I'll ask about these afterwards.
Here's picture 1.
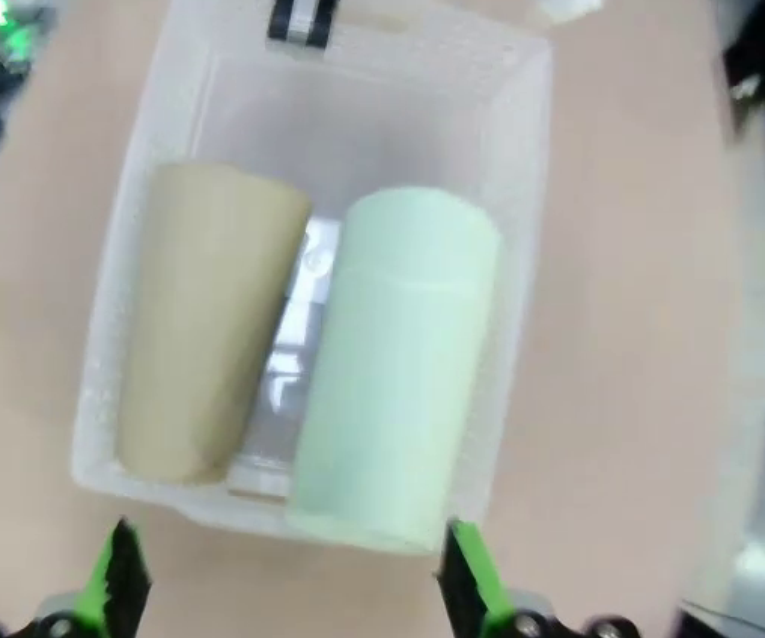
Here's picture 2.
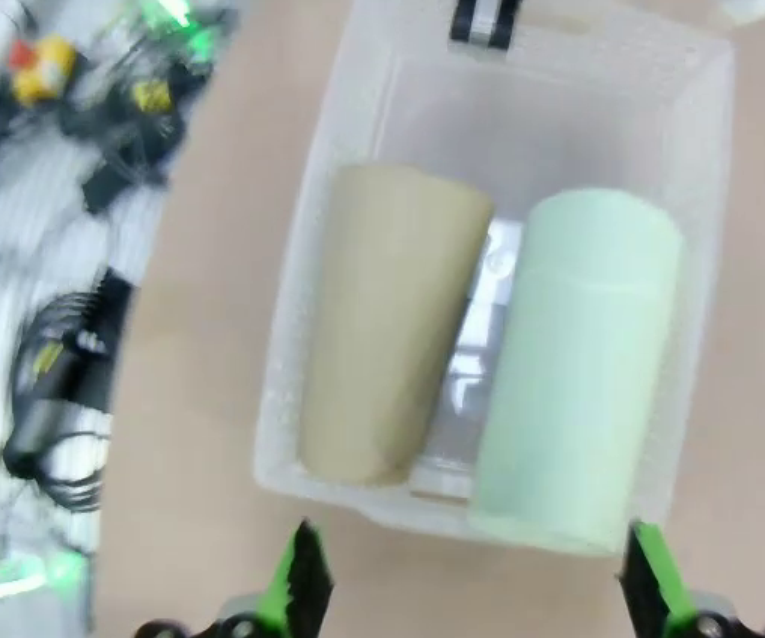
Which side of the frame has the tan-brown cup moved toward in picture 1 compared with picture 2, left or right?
left
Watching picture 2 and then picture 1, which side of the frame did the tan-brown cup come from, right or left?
right
